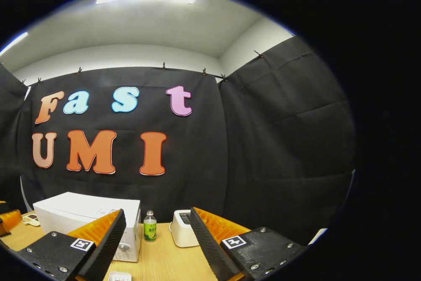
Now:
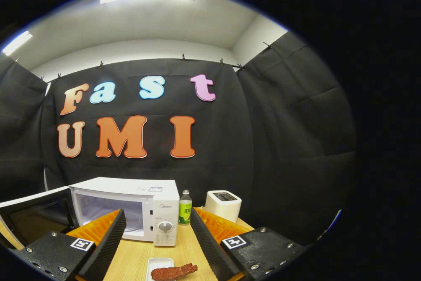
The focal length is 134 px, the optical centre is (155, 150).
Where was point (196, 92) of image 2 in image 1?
[171, 106]
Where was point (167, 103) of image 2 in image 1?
[139, 118]
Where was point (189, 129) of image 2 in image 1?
[160, 146]
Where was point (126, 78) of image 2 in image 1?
[100, 87]
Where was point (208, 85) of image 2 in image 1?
[185, 98]
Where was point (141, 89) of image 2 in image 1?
[114, 101]
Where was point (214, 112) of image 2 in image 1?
[188, 128]
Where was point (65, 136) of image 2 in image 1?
[39, 146]
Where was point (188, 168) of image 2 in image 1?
[157, 186]
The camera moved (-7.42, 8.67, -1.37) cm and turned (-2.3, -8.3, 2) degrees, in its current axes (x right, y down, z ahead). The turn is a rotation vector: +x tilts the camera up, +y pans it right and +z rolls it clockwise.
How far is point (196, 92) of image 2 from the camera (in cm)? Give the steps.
In image 1: (171, 106)
Lens distortion: too large to triangulate
Depth by eye: about 85.8 cm
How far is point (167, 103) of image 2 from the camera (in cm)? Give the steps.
In image 1: (139, 118)
Lens distortion: too large to triangulate
Depth by eye: about 85.6 cm
